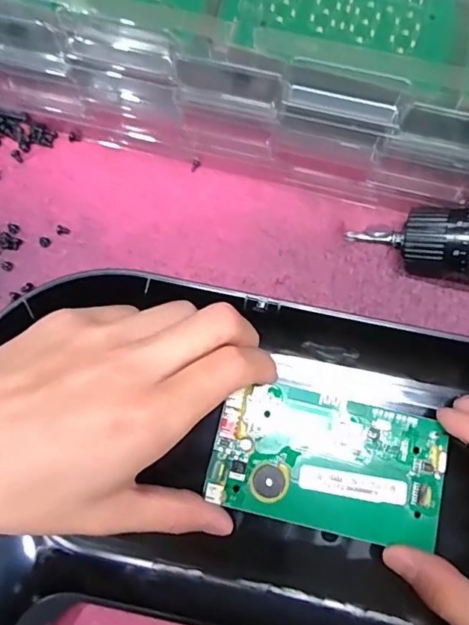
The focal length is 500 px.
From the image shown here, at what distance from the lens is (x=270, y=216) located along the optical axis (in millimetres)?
272

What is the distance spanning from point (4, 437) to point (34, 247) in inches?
4.90

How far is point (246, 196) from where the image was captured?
0.275 metres

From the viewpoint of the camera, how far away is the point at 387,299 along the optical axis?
26.3 centimetres

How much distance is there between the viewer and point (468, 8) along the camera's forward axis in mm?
233

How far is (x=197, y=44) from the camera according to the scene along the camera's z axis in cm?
22.8

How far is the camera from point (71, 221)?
0.272 m

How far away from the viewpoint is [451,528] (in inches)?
9.92

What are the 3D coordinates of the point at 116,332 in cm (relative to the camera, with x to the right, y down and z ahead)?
(-4.8, 0.8, 20.5)

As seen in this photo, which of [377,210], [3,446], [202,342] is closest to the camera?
[3,446]

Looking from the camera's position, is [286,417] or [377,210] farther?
[377,210]

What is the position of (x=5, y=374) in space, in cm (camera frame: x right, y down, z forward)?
(-8.7, 2.3, 19.2)

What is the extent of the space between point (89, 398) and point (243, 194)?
144mm

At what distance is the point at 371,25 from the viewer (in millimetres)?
233

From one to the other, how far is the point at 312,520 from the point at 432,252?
5.47 inches

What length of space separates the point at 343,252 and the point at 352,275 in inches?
0.55

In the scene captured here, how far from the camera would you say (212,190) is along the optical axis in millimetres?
277

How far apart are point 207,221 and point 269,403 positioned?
10.3 centimetres

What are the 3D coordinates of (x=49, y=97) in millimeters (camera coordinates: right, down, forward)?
(-101, -117, 275)

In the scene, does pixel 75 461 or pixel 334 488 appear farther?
pixel 334 488

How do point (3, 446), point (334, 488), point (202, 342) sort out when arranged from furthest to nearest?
1. point (334, 488)
2. point (202, 342)
3. point (3, 446)

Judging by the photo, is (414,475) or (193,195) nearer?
(414,475)

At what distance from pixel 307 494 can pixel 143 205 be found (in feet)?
0.557
